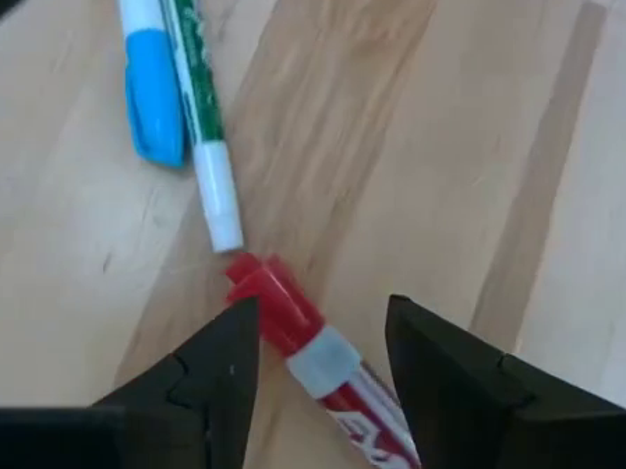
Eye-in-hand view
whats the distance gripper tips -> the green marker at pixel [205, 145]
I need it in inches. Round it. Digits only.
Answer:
2
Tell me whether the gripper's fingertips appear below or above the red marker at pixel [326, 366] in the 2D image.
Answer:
Above.
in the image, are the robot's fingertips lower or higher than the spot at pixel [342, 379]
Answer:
Higher.
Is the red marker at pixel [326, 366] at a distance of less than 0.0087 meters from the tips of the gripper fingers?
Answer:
No.
